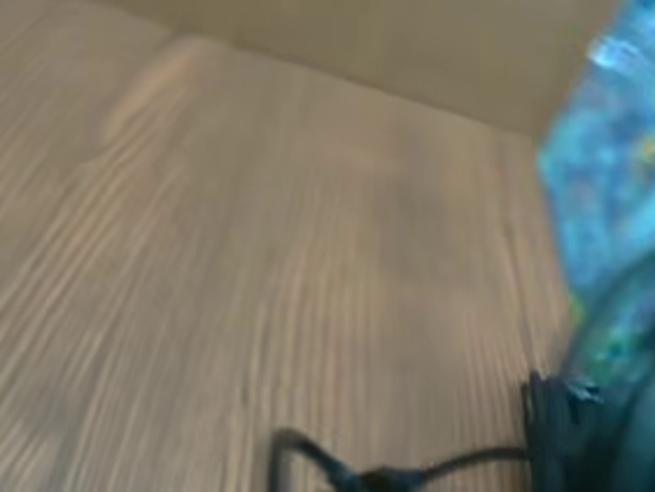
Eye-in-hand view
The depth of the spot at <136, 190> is 61.2 cm.
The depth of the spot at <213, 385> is 48.3 cm.
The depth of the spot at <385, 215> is 68.0 cm.
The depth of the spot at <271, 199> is 65.1 cm.
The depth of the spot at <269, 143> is 71.6 cm.
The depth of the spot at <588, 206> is 94.5 cm.
